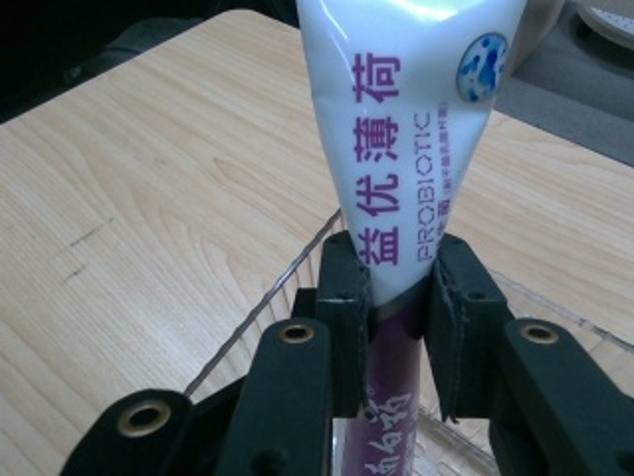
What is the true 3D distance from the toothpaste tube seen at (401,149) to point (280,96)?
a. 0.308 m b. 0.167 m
a.
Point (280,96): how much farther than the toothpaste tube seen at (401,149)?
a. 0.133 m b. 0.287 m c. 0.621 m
b.
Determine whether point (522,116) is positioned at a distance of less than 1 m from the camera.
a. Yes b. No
b.
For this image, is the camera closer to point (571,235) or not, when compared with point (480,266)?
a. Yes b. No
b.
